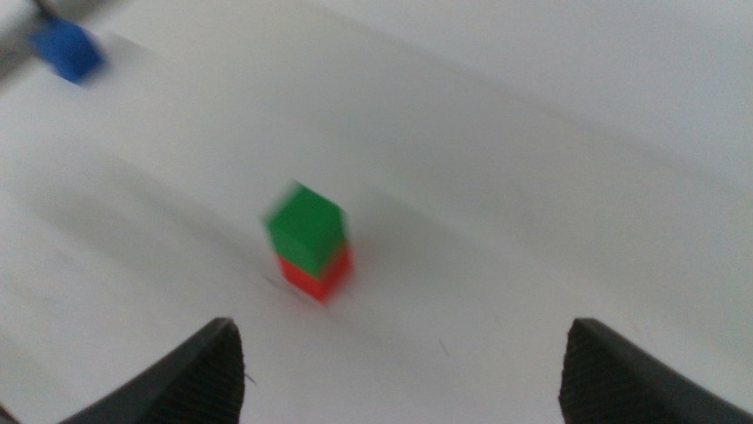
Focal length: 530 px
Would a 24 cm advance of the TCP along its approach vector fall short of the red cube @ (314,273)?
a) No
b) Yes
b)
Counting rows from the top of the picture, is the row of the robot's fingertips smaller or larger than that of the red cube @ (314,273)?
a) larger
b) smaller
a)
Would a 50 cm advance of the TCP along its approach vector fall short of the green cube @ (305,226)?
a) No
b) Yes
a)
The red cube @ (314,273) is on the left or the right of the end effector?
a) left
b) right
a)
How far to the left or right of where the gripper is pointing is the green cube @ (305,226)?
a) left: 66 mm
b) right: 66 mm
a)
